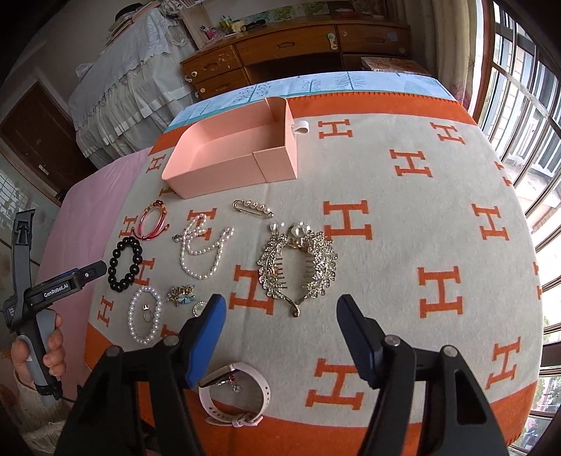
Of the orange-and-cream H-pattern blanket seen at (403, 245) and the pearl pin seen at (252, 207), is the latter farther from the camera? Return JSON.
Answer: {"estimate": true}
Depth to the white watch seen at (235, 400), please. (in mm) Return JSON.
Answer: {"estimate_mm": 153}
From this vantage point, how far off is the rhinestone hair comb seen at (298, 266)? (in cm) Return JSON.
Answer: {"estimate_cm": 19.3}
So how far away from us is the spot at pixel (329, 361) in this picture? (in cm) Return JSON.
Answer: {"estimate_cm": 15.1}
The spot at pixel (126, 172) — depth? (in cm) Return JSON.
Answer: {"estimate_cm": 68.0}
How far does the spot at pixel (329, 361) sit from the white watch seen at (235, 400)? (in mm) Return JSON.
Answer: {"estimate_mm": 94}
